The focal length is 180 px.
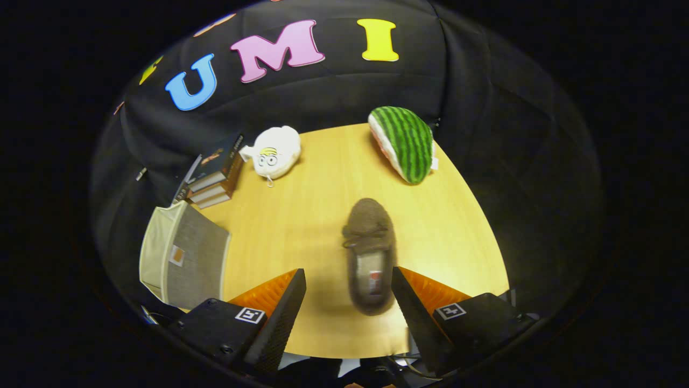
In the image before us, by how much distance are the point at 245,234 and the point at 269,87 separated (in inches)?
26.07

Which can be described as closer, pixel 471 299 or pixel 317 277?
pixel 471 299

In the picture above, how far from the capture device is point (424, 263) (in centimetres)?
28.5

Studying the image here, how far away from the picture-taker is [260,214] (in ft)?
1.382

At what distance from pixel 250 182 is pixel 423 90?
0.890 m

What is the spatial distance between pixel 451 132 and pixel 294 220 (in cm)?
92.8

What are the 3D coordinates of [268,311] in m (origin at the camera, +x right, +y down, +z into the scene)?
(-0.046, 0.071, 0.073)

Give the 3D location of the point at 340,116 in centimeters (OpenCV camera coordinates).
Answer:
(-4.1, -44.8, 72.8)

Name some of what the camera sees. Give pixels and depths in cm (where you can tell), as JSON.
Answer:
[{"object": "storage box", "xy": [185, 259]}, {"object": "white plush toy", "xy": [275, 151], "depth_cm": 44.4}, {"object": "brown lace-up shoe", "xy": [370, 254]}, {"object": "wooden table", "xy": [302, 226], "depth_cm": 38.0}, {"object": "watermelon-slice plush", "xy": [407, 142], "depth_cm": 36.2}]

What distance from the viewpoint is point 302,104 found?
2.113ft

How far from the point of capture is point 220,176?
406 millimetres

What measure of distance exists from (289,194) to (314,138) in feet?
1.005

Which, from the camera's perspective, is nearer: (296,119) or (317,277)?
(317,277)

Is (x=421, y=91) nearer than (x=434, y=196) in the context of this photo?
No

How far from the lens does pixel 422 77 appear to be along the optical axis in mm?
579

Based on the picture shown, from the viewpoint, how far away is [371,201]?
13.05 inches

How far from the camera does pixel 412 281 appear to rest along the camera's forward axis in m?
0.111

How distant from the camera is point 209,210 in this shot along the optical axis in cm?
46.8
